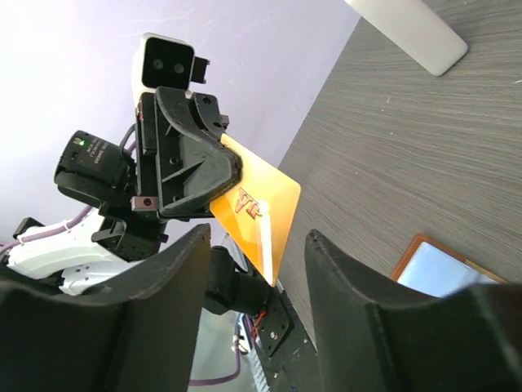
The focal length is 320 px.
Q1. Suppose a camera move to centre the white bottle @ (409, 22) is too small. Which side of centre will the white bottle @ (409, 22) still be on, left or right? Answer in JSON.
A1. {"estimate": "right"}

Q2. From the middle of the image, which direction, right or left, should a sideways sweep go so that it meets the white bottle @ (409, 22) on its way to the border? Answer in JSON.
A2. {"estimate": "right"}

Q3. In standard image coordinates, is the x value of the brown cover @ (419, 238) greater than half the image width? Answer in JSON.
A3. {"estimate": "yes"}

